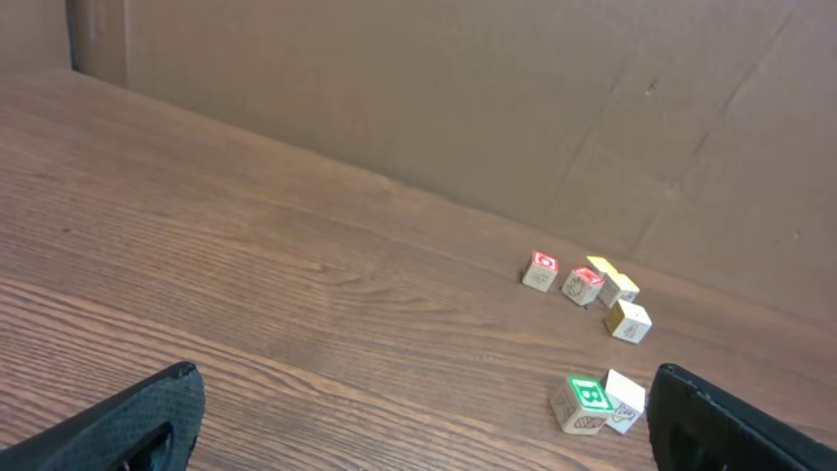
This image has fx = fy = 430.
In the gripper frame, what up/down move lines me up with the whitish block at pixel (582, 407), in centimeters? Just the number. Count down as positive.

17.4

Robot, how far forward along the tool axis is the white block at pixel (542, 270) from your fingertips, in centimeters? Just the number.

33.7

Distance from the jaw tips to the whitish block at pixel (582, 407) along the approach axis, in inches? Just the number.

5.9

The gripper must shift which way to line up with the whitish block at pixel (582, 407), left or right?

right

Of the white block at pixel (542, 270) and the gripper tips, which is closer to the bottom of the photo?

the gripper tips

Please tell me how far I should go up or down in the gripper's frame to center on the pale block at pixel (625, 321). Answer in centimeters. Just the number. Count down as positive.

20.0

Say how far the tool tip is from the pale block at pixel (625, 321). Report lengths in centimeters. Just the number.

40.8

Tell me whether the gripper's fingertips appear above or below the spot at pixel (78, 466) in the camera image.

above

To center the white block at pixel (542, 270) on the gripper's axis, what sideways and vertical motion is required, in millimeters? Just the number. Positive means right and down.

(135, 169)

